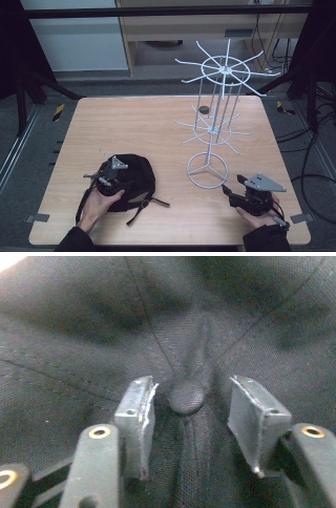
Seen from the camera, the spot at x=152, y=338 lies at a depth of seventeen centimetres.
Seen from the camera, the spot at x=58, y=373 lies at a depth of twelve centimetres.
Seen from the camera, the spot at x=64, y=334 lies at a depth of thirteen centimetres.
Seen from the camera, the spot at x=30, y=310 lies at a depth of twelve centimetres.
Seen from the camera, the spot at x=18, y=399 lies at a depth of ten centimetres.
